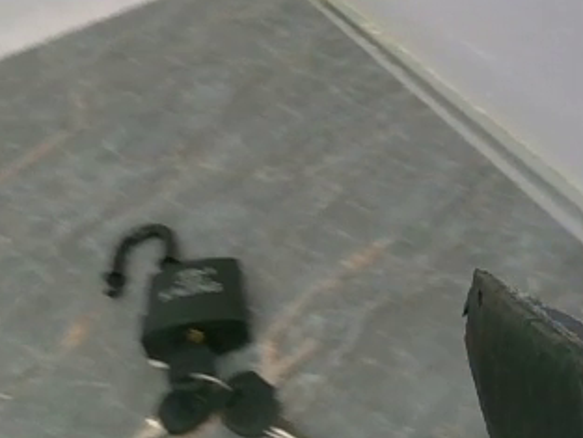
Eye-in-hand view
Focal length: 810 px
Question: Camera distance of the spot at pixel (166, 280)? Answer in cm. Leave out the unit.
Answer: 43.3

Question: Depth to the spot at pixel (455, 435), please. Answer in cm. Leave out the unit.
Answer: 37.6

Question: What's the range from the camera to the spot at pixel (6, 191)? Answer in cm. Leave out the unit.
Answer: 54.3

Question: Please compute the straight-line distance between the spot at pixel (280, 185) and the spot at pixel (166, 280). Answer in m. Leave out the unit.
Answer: 0.112

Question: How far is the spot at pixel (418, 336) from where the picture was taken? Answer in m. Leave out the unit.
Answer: 0.415

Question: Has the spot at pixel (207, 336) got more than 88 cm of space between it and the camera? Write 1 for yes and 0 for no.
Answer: 0

